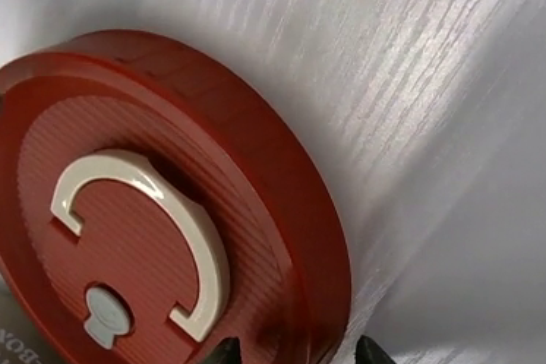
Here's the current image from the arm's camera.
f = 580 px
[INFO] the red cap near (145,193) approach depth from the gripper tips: 1.9 cm
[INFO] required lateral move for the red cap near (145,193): Left
